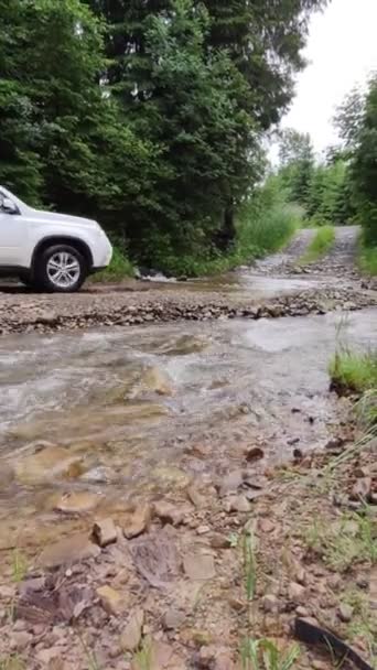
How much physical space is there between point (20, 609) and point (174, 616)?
409mm

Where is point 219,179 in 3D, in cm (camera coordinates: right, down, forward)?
(72, -358, 1191)

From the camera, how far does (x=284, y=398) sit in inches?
129

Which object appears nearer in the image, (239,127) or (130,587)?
(130,587)

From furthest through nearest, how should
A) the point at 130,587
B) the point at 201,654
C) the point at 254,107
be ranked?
1. the point at 254,107
2. the point at 130,587
3. the point at 201,654

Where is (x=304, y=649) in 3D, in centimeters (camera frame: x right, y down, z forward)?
(28, 74, 123)

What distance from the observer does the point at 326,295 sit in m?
7.89

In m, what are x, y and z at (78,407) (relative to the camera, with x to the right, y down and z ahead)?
(-0.64, 0.42, 3.03)

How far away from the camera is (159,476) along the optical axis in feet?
7.19

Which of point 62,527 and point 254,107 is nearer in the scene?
point 62,527

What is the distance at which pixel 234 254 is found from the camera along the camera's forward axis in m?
15.6

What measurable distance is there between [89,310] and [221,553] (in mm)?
4475

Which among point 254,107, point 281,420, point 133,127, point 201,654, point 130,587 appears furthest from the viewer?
point 254,107

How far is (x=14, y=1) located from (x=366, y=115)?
10.1 metres

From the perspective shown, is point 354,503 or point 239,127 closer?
point 354,503

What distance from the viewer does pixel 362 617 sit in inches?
51.6

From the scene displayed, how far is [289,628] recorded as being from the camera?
4.22ft

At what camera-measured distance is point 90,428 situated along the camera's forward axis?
2.72 metres

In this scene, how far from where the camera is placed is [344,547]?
62.2 inches

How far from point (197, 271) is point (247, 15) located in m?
6.36

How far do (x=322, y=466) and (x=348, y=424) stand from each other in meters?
0.63

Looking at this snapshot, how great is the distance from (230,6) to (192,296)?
9236mm

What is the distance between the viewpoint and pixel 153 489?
2080mm
